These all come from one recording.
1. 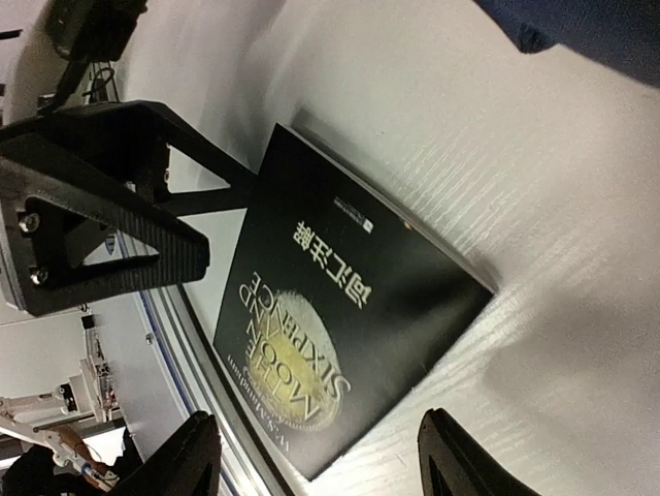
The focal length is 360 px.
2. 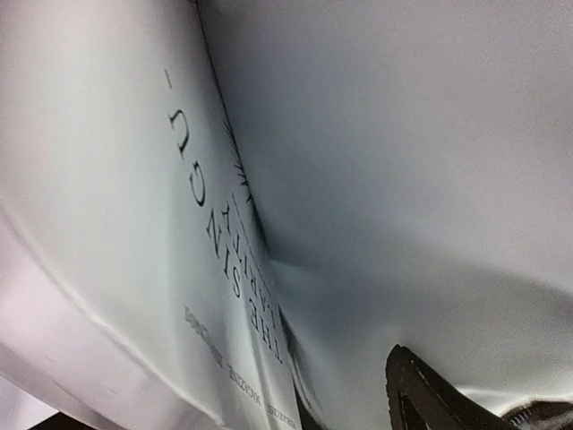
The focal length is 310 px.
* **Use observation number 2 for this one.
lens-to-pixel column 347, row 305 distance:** 0.12 metres
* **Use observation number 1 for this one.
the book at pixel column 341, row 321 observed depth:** 0.14 metres
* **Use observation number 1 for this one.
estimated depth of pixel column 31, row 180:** 0.08 metres
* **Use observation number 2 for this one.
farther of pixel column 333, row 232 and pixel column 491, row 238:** Pixel column 333, row 232
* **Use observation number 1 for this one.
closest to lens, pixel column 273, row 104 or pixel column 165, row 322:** Pixel column 273, row 104
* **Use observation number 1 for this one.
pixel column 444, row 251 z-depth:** 0.10 metres
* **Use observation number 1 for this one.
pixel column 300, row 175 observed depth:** 0.14 metres
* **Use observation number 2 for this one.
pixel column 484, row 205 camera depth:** 0.07 metres
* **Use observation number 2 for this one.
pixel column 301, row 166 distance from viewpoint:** 0.11 metres
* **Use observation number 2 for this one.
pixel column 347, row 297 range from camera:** 0.12 metres
